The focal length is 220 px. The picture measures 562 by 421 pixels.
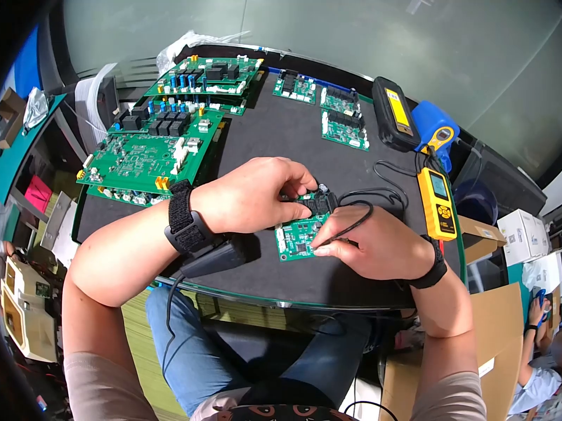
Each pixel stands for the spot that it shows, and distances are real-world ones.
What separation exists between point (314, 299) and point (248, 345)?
1.486ft

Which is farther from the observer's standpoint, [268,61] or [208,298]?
[208,298]

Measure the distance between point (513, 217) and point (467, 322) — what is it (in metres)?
0.646

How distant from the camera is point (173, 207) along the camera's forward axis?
0.544ft

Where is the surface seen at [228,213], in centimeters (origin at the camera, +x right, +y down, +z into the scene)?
(-4.5, 0.2, 17.8)

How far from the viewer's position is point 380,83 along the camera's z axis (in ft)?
1.405

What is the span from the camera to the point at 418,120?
0.382 m

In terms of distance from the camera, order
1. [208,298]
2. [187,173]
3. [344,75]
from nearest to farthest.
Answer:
[187,173] < [344,75] < [208,298]

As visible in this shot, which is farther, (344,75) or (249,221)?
(344,75)

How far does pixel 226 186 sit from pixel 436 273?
0.769ft

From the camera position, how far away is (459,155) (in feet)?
2.542

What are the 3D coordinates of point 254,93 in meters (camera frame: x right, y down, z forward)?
(-0.058, -0.232, 0.382)

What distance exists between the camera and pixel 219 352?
0.494 metres

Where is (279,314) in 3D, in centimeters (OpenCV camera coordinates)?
(-1.9, 52.7, 101.1)

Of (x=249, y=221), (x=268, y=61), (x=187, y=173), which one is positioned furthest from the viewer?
(x=268, y=61)

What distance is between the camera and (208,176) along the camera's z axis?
281mm

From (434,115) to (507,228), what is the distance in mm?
609

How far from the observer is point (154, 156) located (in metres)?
0.246

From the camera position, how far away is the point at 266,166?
0.200m

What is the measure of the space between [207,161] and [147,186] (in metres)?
0.095

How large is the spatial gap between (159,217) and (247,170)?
0.090 m

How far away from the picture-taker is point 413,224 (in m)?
0.318
